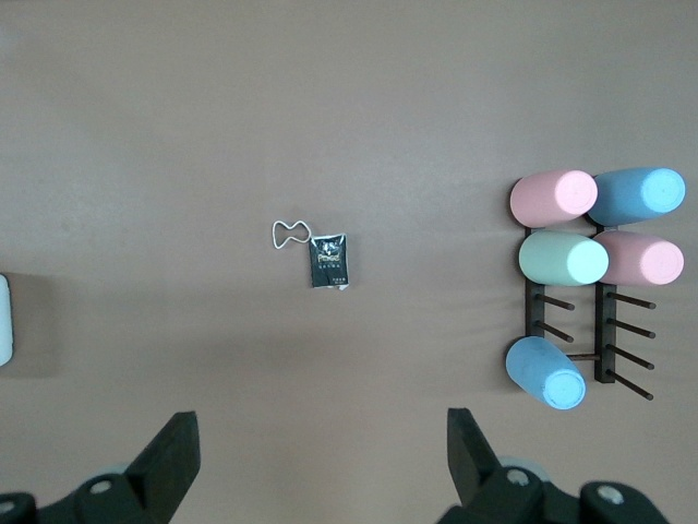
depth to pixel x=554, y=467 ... 647 millimetres.
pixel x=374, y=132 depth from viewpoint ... 606 millimetres.
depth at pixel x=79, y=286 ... 629 millimetres.
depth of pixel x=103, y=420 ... 647 millimetres.
